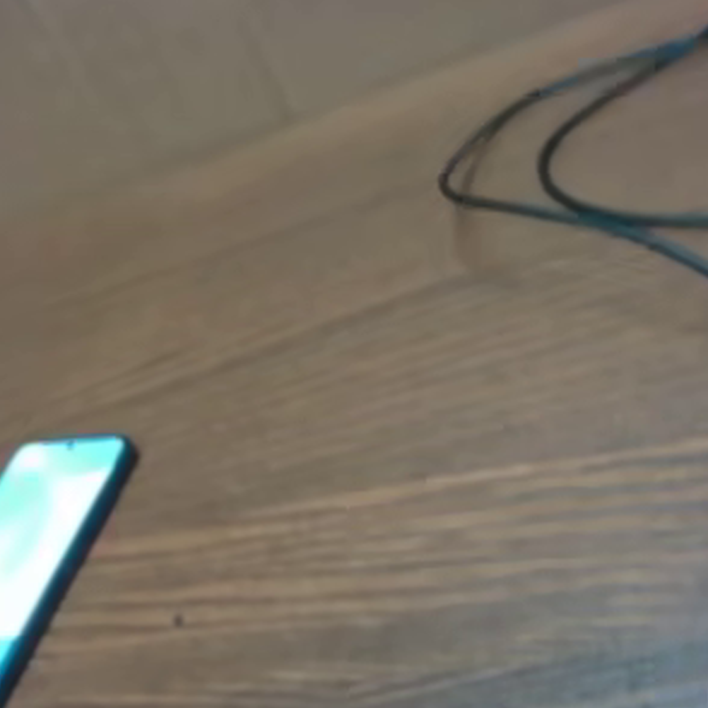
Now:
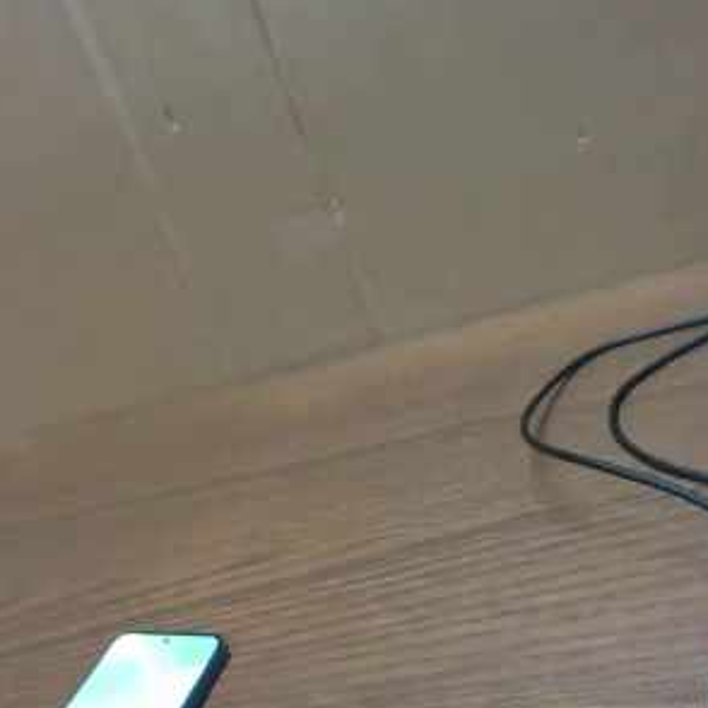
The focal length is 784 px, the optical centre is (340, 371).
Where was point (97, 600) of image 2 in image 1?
[0, 418]
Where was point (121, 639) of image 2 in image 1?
[23, 450]
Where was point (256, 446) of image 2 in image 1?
[162, 242]
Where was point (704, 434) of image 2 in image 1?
[641, 175]
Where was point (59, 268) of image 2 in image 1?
out of view
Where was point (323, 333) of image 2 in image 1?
[228, 113]
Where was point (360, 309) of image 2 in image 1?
[265, 81]
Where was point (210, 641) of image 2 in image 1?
[116, 443]
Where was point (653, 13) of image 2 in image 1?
out of view
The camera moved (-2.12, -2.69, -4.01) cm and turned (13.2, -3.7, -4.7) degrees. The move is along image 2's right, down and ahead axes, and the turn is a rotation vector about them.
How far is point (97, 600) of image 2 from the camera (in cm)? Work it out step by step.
Same point in image 1: (0, 418)
Lens distortion: small
Without the rotation = (0, 418) rotated by (-13.2, 3.7, 4.7) degrees = (37, 574)
Parallax in x = 37 - 97 = -60 px
Pixels from centre = 37 - 340 = -303 px
Depth = (focal length * move right - pixels from centre * move ahead) / parallax = (784 * (-2.12) - (-303) * (-4.01)) / (-60) = (-1662.08 - 1215.03) / (-60) = -2877.11 / (-60) = 48.0 cm
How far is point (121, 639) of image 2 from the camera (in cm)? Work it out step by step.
Same point in image 1: (23, 450)
Lens distortion: small
Without the rotation = (23, 450) rotated by (-13.2, 3.7, 4.7) degrees = (54, 610)
Parallax in x = 54 - 121 = -67 px
Pixels from centre = 54 - 340 = -286 px
Depth = (focal length * move right - pixels from centre * move ahead) / parallax = (784 * (-2.12) - (-286) * (-4.01)) / (-67) = (-1662.08 - 1146.86) / (-67) = -2808.94 / (-67) = 41.9 cm
